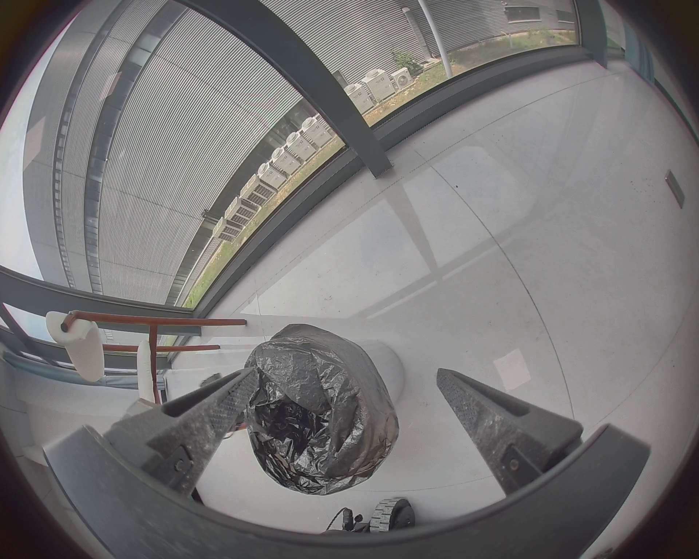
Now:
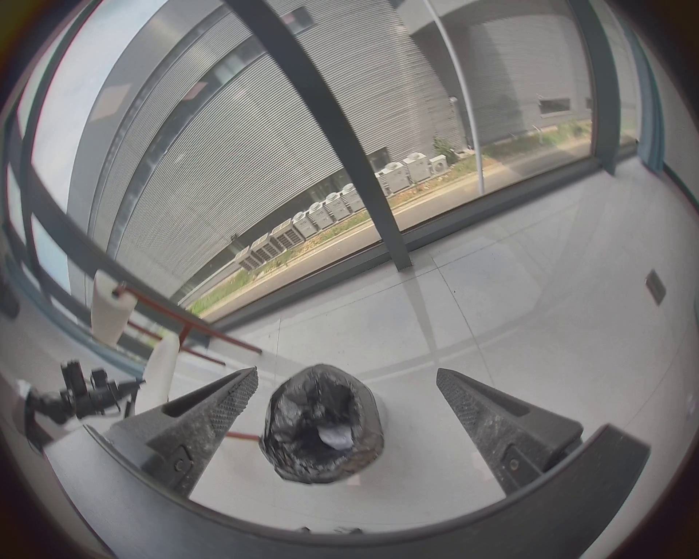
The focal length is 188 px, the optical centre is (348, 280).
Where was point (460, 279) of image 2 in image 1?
[460, 169]
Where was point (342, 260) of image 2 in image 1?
[303, 186]
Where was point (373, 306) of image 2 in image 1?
[354, 230]
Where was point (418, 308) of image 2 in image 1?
[413, 218]
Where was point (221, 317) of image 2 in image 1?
[201, 298]
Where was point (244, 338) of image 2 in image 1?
[226, 313]
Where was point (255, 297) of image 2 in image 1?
[223, 263]
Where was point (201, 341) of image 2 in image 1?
[194, 332]
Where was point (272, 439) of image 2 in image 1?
[261, 439]
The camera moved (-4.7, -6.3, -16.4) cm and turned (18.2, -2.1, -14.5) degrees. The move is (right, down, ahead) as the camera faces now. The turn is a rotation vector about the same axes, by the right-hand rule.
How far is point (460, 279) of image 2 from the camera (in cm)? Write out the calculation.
Match in image 1: (460, 169)
Lens distortion: too large to triangulate
Depth by eye ≈ 60.8 cm
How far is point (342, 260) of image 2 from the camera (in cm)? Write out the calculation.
Match in image 1: (303, 186)
Lens distortion: too large to triangulate
Depth by eye ≈ 88.5 cm
